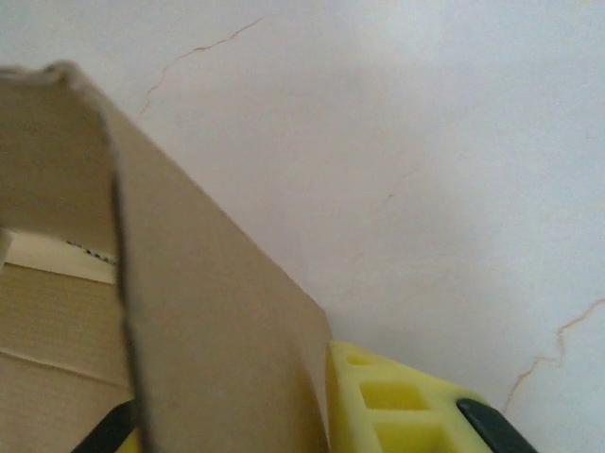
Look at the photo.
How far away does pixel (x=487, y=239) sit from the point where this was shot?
Approximately 16.7 centimetres.

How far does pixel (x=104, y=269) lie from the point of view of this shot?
Approximately 19.8 centimetres.

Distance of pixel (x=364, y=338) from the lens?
Approximately 16.5 centimetres.

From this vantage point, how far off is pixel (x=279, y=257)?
Approximately 18.6 centimetres.

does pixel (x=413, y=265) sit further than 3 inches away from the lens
Yes.

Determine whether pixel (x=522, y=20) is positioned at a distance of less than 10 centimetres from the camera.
No.

